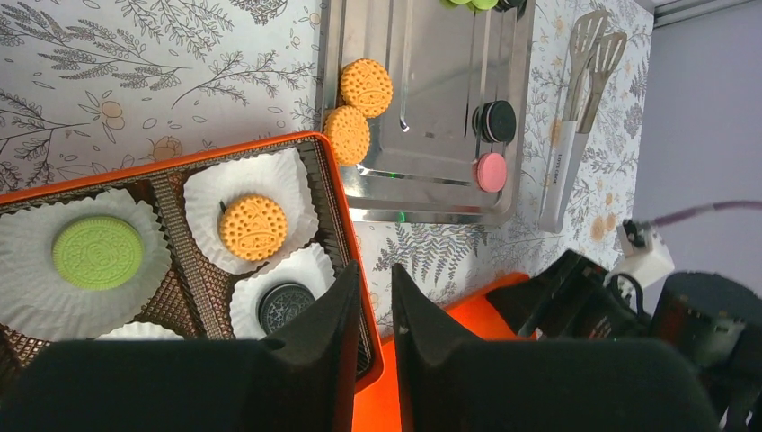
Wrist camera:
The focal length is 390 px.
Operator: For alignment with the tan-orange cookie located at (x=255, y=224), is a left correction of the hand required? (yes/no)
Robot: Yes.
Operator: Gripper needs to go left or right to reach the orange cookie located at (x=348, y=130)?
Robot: Left.
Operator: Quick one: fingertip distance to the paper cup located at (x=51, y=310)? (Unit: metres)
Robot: 0.207 m.
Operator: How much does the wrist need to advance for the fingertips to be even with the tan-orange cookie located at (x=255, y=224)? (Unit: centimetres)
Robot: 9.6 cm.
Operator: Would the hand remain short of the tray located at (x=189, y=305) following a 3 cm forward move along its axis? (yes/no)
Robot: Yes.
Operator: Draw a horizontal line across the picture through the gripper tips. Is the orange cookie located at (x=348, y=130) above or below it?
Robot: Above.
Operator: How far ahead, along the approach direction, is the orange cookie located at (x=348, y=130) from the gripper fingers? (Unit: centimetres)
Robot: 17.5 cm.
